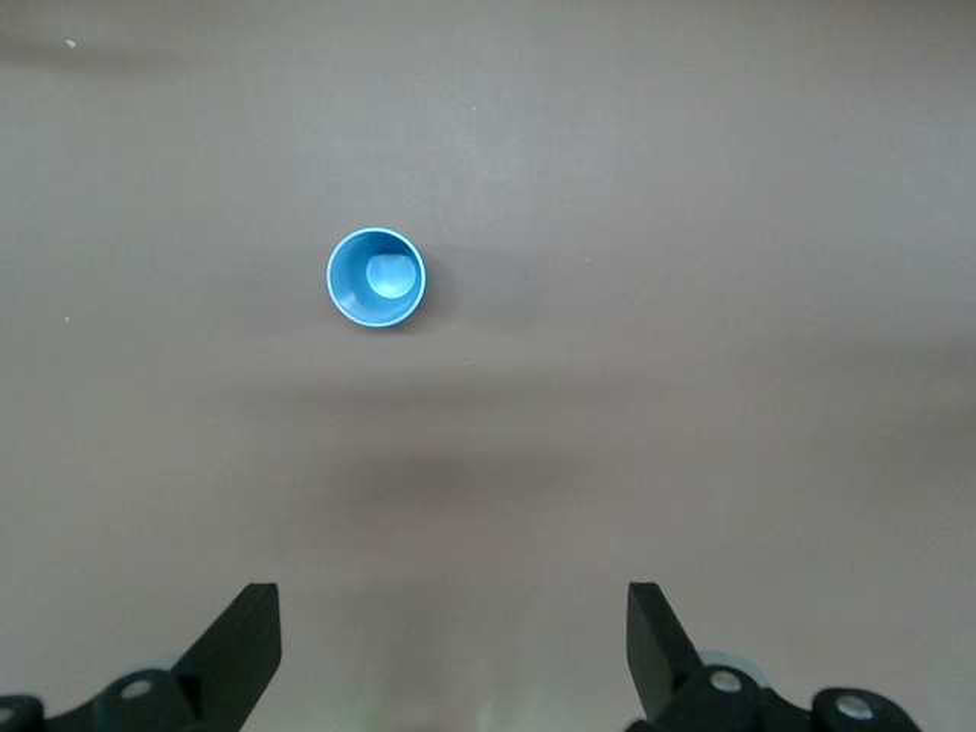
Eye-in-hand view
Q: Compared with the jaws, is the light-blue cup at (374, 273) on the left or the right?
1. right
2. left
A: 2
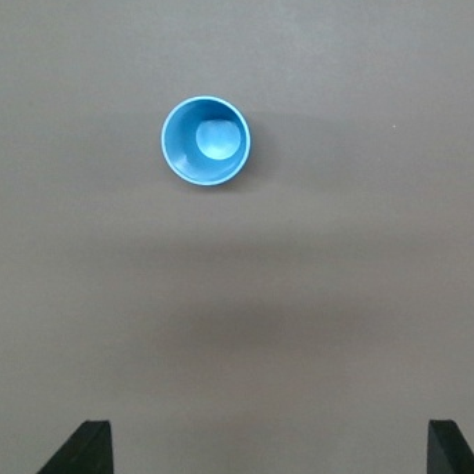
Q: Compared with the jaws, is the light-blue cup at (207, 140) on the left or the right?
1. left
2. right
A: 1
